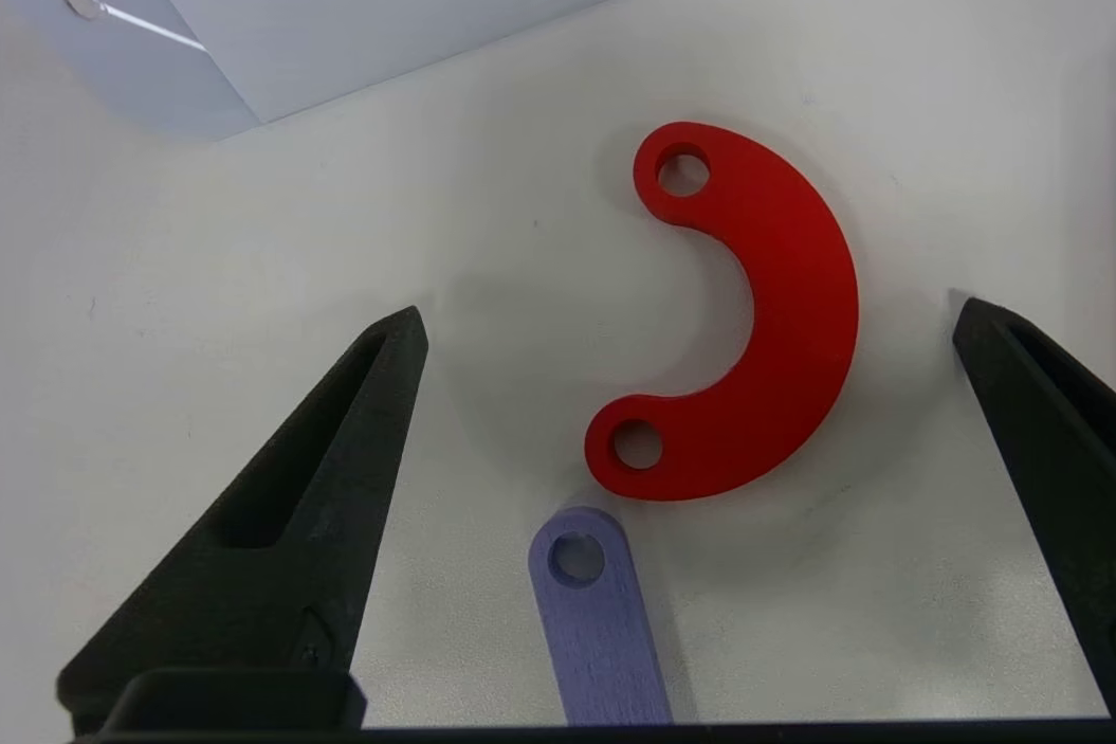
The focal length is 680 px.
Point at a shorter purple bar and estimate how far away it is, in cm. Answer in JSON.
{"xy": [599, 636], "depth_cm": 12.1}
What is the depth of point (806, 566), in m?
0.125
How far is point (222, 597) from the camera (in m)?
0.068
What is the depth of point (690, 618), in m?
0.126
